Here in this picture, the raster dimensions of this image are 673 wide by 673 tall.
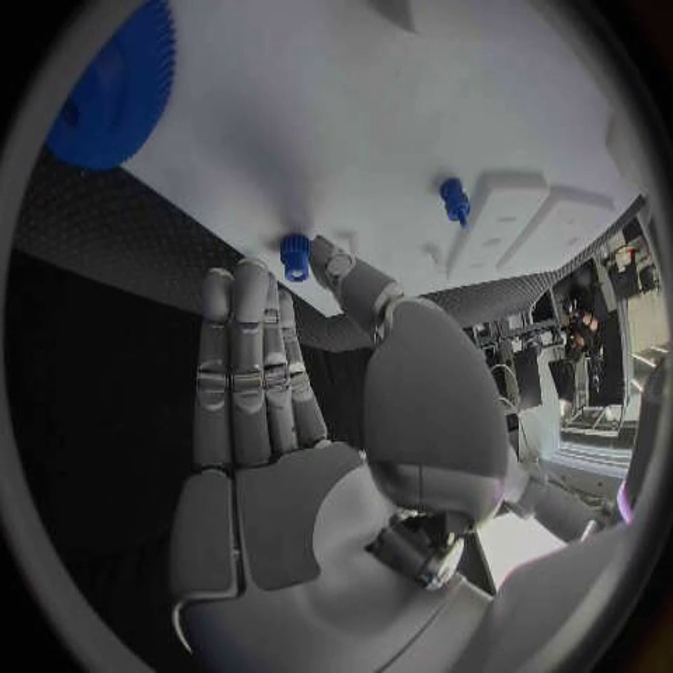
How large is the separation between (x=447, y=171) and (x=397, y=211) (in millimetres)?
36

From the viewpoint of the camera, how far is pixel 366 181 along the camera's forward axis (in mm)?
83

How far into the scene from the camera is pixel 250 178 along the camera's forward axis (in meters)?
0.073

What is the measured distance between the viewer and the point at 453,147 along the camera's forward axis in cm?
6.0

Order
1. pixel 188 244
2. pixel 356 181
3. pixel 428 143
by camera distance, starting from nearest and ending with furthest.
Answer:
pixel 428 143, pixel 356 181, pixel 188 244

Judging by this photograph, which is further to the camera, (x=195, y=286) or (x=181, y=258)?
(x=195, y=286)

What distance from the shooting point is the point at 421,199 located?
0.306 ft

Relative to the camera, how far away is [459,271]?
17.3 centimetres

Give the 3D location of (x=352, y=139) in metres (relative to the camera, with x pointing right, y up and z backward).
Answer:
(0.009, 0.066, -0.063)

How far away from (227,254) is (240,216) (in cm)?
4.3

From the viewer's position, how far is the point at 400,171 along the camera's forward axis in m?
0.077

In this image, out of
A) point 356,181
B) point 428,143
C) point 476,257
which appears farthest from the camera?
point 476,257

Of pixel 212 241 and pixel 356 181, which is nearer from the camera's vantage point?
pixel 356 181

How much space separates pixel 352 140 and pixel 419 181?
4.3cm

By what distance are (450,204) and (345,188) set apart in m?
0.057

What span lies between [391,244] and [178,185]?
14.1 centimetres

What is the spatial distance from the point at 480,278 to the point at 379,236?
16.8 cm

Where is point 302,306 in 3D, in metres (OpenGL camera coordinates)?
(-0.038, 0.031, -0.243)

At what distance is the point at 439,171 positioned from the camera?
0.074 metres

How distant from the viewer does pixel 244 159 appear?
0.207 feet

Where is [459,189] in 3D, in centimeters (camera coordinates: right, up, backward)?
(6.9, 6.3, -7.6)

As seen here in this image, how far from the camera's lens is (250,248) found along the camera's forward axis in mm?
120

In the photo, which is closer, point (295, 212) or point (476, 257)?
point (295, 212)
